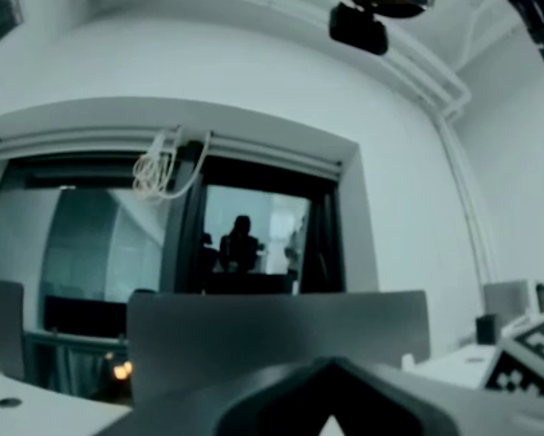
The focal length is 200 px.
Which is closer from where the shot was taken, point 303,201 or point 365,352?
point 365,352

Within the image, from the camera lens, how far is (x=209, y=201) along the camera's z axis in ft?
3.720

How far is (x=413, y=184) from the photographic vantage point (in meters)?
1.013

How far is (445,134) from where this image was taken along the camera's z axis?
143.2 centimetres

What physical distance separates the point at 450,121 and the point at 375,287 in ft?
6.805

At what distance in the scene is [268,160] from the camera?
103.1cm

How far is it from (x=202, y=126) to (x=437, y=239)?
1.347 m

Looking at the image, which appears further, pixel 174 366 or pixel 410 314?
pixel 410 314

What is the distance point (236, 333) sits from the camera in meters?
0.380

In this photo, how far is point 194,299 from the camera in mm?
398

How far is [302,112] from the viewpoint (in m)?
0.958

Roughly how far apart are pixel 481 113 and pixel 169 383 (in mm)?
2702

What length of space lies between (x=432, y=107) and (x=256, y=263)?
7.290ft

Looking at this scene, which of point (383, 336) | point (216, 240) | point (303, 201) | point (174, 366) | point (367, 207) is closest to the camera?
point (174, 366)

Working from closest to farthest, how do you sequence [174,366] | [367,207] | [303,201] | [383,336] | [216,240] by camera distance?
[174,366], [383,336], [367,207], [216,240], [303,201]

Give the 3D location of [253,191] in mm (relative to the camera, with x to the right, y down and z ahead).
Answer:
(-106, -155, 1220)

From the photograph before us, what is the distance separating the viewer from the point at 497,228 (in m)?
0.989

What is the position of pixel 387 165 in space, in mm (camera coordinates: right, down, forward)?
(611, -313, 994)

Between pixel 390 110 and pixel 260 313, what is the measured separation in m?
1.628

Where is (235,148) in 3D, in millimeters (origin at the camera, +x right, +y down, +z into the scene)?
(-179, -330, 994)

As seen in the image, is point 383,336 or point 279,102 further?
point 279,102

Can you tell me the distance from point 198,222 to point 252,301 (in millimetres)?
702

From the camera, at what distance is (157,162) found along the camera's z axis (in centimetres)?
85.1
